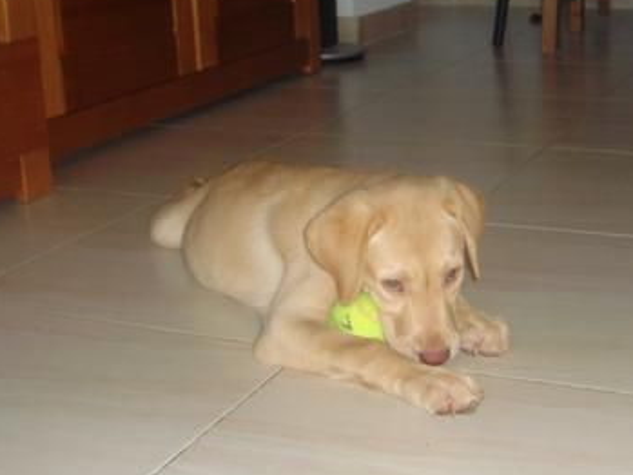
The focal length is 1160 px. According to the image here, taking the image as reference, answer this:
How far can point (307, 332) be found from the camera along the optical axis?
1508mm

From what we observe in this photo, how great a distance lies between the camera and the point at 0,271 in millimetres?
1994

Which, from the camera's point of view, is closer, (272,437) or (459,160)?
(272,437)

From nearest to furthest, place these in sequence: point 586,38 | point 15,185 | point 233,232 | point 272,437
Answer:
point 272,437, point 233,232, point 15,185, point 586,38

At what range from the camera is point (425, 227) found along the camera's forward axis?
1385 mm

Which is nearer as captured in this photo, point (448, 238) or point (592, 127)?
point (448, 238)

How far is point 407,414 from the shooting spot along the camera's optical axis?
140cm

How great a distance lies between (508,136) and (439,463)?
162cm

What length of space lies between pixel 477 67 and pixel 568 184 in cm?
144

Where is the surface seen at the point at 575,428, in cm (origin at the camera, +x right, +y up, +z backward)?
(30, -22, -134)

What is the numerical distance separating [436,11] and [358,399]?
3.92 metres

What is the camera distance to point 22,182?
7.78ft

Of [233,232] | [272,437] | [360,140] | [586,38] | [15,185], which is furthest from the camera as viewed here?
[586,38]

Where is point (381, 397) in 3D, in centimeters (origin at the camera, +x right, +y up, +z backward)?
(8, -20, -144)

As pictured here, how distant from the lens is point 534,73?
3.61 m

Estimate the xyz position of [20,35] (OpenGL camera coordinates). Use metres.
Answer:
(-0.58, 0.40, -2.32)

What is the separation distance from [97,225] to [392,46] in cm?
222

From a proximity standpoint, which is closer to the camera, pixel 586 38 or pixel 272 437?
pixel 272 437

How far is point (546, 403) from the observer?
141cm

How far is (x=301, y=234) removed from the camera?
1572 millimetres

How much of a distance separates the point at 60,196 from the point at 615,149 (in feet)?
4.04

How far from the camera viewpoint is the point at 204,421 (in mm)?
1415

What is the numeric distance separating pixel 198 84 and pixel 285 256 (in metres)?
1.53
